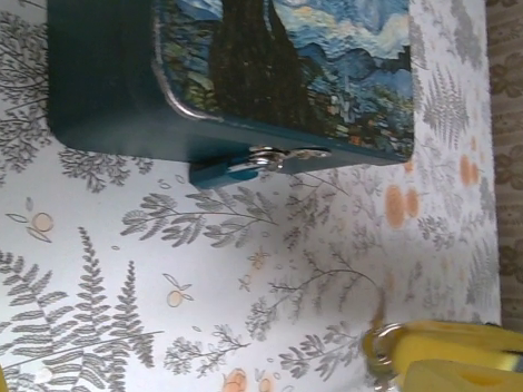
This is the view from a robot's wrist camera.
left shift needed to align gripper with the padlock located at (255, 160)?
no

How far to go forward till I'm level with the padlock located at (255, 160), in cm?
11.6 centimeters

